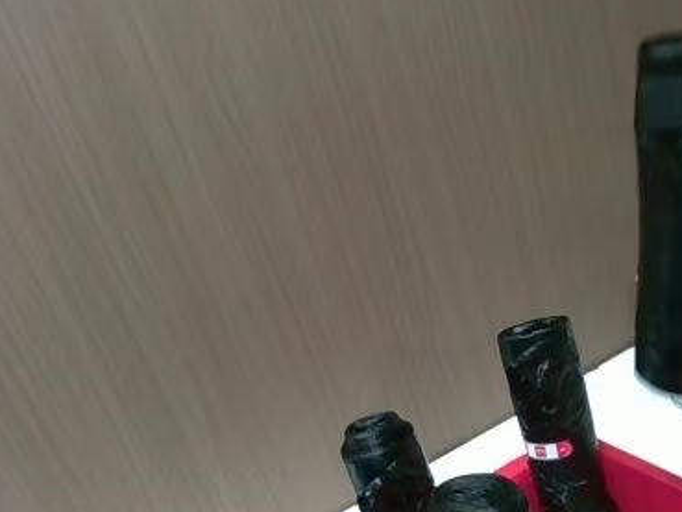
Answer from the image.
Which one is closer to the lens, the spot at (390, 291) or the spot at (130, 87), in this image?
the spot at (130, 87)
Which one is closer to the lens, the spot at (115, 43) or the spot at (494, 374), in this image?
the spot at (115, 43)
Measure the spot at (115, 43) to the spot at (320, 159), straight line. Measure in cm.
16.3 cm
